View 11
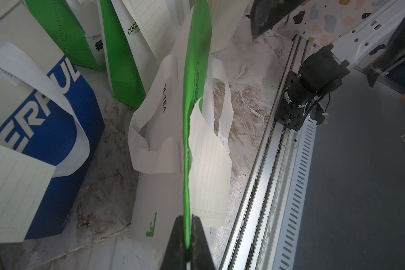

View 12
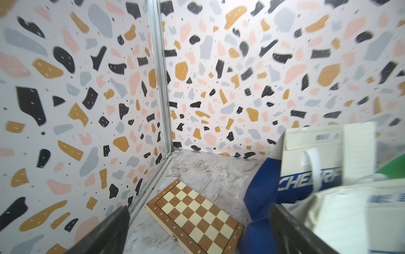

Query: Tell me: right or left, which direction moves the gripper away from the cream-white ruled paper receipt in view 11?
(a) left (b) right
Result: (b)
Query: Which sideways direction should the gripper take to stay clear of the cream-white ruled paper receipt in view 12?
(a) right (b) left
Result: (b)
